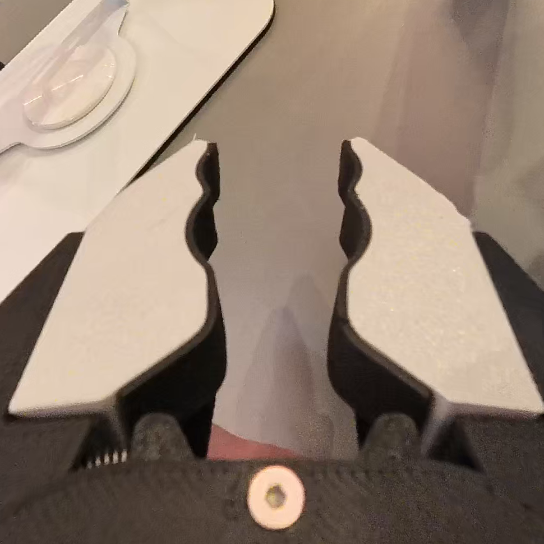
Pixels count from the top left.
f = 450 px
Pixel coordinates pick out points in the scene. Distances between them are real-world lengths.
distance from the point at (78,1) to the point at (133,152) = 16.2 cm
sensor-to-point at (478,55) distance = 18.2 cm
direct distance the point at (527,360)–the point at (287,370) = 10.8 cm
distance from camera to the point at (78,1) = 29.4 cm
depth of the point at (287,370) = 17.1 cm
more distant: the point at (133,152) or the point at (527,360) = The point at (133,152)
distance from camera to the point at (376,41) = 20.3 cm
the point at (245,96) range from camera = 21.9 cm
